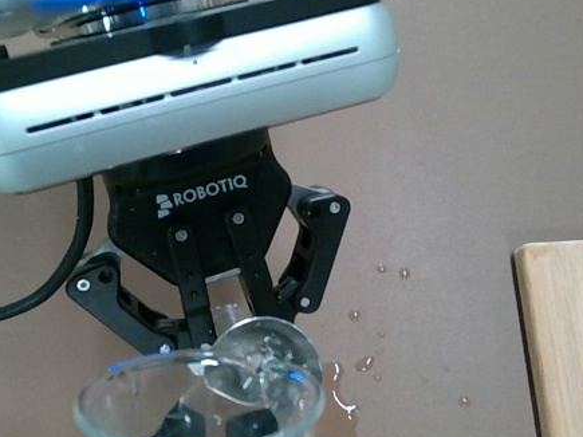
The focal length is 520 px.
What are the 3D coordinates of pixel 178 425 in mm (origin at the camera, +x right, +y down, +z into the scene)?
(-29, 53, 129)

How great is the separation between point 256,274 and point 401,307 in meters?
0.213

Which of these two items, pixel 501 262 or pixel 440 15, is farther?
pixel 440 15

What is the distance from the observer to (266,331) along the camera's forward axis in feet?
0.604

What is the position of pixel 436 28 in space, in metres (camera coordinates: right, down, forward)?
(0.118, -0.156, 0.440)

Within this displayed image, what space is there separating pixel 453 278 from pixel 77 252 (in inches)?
10.79

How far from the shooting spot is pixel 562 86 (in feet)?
1.370

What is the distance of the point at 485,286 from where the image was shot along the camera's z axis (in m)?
0.375

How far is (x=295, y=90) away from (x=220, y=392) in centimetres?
8.1

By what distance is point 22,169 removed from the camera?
110 mm

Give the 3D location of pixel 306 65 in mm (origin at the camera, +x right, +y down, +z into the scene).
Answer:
(3, -36, 125)

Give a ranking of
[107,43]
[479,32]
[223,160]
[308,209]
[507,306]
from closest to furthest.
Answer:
1. [107,43]
2. [223,160]
3. [308,209]
4. [507,306]
5. [479,32]

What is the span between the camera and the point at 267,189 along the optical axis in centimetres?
18.5

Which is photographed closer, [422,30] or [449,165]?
[449,165]

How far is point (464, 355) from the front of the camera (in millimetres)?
362

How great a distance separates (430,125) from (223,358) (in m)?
0.318

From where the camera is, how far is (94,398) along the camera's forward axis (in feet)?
0.394

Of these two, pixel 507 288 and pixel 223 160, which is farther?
pixel 507 288

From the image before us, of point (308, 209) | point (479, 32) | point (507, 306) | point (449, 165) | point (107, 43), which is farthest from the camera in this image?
point (479, 32)

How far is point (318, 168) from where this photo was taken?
0.410 m

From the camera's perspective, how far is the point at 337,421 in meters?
0.354

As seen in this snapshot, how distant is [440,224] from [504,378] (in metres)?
0.115

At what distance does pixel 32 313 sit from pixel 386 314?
0.270m
